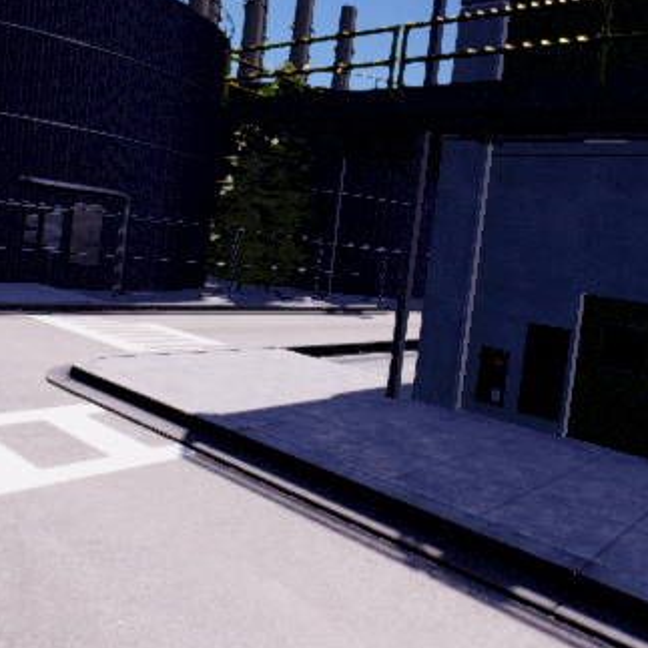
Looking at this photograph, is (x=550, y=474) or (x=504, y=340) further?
(x=504, y=340)

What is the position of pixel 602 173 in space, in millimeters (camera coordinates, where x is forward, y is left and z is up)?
(9748, -4537, 2452)

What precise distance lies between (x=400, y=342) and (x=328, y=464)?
4319 mm

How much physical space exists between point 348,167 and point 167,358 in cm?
2719

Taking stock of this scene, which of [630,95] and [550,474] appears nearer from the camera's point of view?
[630,95]

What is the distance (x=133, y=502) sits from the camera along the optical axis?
7.31 m

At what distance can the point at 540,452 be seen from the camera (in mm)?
9441

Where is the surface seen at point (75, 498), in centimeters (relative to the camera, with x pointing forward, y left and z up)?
(732, 255, -179)

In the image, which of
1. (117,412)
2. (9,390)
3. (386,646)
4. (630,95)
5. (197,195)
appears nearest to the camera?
(386,646)

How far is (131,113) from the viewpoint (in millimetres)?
26238

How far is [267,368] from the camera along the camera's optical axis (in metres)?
13.8

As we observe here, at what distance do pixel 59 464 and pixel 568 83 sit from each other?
7.57 m

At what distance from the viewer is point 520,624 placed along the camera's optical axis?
213 inches

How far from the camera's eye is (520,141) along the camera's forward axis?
10712 millimetres

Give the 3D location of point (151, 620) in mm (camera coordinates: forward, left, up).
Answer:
(5218, 1246, -2203)

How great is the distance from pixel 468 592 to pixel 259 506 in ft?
8.44

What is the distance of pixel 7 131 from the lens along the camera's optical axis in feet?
78.8

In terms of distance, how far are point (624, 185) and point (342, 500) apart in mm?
6469

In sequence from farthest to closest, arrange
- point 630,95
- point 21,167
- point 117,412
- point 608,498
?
point 21,167 → point 117,412 → point 608,498 → point 630,95

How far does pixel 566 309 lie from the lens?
10243 mm

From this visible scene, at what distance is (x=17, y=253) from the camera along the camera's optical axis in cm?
2481

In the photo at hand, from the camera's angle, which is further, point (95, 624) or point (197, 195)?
point (197, 195)

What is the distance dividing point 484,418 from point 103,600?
7348 millimetres
